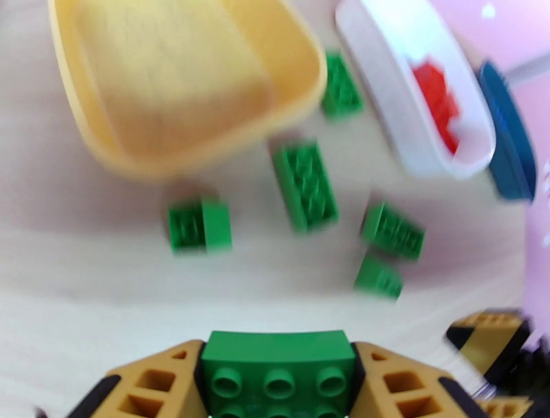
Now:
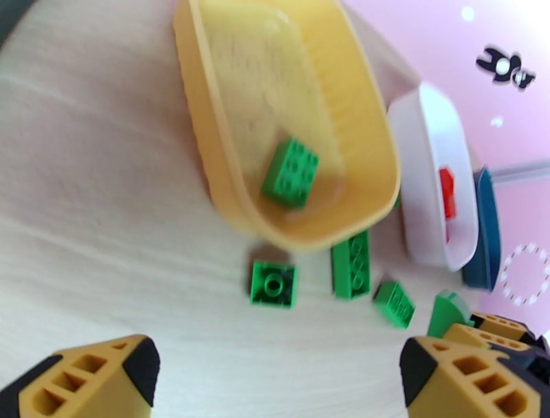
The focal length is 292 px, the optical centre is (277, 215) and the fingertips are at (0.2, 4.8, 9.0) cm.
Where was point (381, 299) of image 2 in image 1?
[366, 227]
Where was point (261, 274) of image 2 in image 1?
[175, 220]
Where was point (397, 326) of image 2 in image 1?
[401, 259]
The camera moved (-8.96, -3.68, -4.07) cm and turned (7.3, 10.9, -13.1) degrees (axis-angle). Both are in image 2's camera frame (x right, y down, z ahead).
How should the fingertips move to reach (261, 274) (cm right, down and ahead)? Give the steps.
In image 1: (175, 220)
Lens distortion: small
Without the rotation = (175, 220) rotated by (-7.3, -10.9, 13.1) degrees = (104, 227)
Parallax in x = 104 - 261 = -157 px
Pixels from centre = 104 - 277 = -173 px
Depth = (focal length * move right - pixels from centre * move ahead) / parallax = (292 * (-8.96) - (-173) * (-4.07)) / (-157) = (-2616.32 - 704.11) / (-157) = -3320.43 / (-157) = 21.1 cm
Right of the camera = (x - centre x) * depth / focal length = (261 - 277) * 21.1 / 292 = -1.2 cm
Down from the camera = (y - centre y) * depth / focal length = (274 - 215) * 21.1 / 292 = 4.3 cm
From the fingertips = (right, down, depth) - fingertips = (-1.2, 4.3, 21.1) - (0.2, 4.8, 9.0) = (-1.4, -0.5, 12.1) cm
Between the fingers? no
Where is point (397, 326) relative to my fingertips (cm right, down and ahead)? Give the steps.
In image 1: (401, 259)
Lens distortion: too large to triangulate
Depth ~ 30.4 cm
Right of the camera ~ 14.3 cm
Down from the camera ~ 13.3 cm
From the fingertips = (right, down, depth) - fingertips = (14.3, 13.3, 30.4) - (0.2, 4.8, 9.0) = (14.1, 8.5, 21.4) cm
Between the fingers? no
